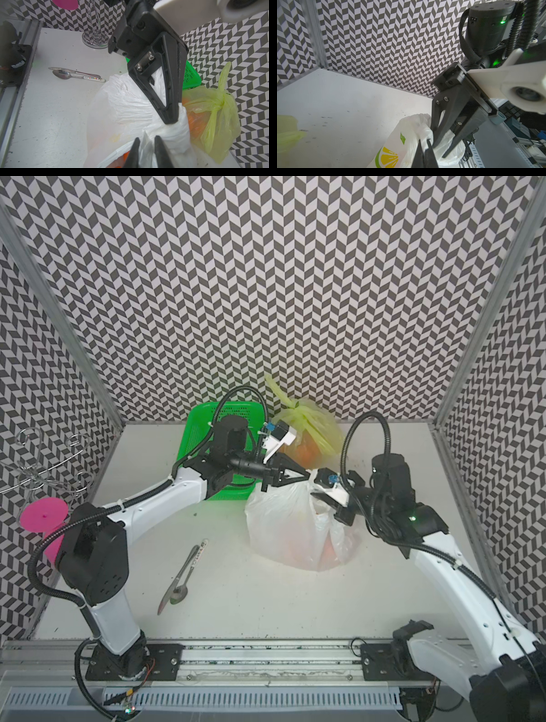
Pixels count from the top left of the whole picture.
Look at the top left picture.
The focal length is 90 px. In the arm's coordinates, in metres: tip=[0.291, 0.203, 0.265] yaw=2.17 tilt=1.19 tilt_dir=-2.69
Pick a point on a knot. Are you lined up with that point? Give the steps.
Knot: pixel (219, 101)
Going straight down, the gripper lands at: (142, 141)
Error right in the image: about 0.285 m
Error up in the image: about 0.142 m
Image right, in the arm's axes = (cos(yaw), sin(yaw)) = (cos(2.17), sin(2.17)) = (-0.564, 0.826)
Image up, in the arm's axes = (-sin(yaw), cos(yaw)) = (-0.826, -0.564)
Move = error right * image right + error up * image up = 0.285 * (-0.564, 0.826) + 0.142 * (-0.826, -0.564) = (-0.278, 0.155) m
Goal = tip + move = (0.291, 0.203) + (-0.278, 0.155) = (0.013, 0.358) m
Distance to move = sqrt((-0.278)^2 + 0.155^2) = 0.318 m
Lined up (within 0.02 m)? 0.318 >= 0.02, so no
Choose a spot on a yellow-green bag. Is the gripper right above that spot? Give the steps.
Yellow-green bag: pixel (215, 126)
Going straight down, the gripper lands at: (142, 141)
Error right in the image: about 0.266 m
Error up in the image: about 0.079 m
Image right, in the arm's axes = (cos(yaw), sin(yaw)) = (cos(2.17), sin(2.17)) = (-0.564, 0.826)
Image up, in the arm's axes = (-sin(yaw), cos(yaw)) = (-0.826, -0.564)
Move = error right * image right + error up * image up = 0.266 * (-0.564, 0.826) + 0.079 * (-0.826, -0.564) = (-0.215, 0.175) m
Goal = tip + move = (0.291, 0.203) + (-0.215, 0.175) = (0.076, 0.378) m
Distance to move = sqrt((-0.215)^2 + 0.175^2) = 0.277 m
Lined up (within 0.02 m)? 0.277 >= 0.02, so no
